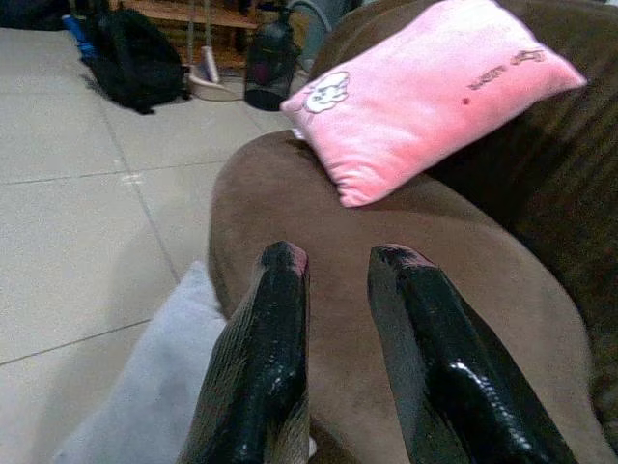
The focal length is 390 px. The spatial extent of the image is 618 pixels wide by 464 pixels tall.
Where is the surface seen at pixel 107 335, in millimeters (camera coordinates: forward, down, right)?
(776, 211, -402)

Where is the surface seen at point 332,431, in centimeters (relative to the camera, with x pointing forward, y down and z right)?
(38.0, 19.6, 2.2)

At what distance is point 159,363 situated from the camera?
17.33 inches

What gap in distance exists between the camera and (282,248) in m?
0.09

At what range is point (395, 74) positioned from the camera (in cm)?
58.2

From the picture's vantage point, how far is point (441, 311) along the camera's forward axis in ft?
0.22

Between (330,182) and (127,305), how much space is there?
53.0cm

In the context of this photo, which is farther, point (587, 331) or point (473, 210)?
point (473, 210)

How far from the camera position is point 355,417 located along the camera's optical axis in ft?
1.25

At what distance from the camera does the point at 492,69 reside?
55.2 cm

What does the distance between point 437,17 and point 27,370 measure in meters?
0.92

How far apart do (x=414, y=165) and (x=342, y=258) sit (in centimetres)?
19.1

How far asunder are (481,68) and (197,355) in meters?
0.53

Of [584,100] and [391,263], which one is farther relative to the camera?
[584,100]

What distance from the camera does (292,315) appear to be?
6.6 cm

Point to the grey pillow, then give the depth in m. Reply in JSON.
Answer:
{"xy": [159, 395], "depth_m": 0.424}

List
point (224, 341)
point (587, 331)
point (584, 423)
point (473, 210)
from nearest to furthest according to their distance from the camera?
point (224, 341)
point (584, 423)
point (587, 331)
point (473, 210)

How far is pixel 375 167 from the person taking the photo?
1.844ft
